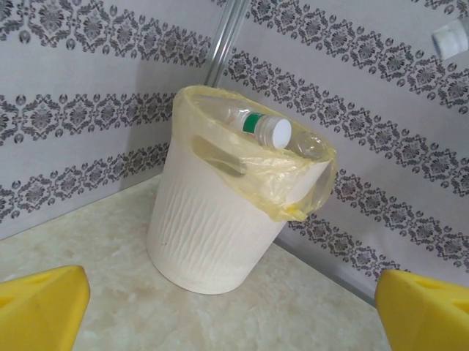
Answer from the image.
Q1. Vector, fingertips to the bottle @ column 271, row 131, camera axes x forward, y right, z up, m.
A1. 0.236, 0.047, 0.088

